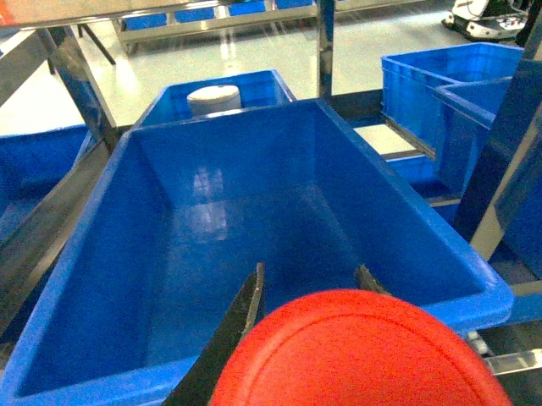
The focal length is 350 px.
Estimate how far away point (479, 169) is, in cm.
33.8
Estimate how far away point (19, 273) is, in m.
0.58
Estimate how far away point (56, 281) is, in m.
0.29
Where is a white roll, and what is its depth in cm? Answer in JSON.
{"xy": [213, 96], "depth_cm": 88.1}
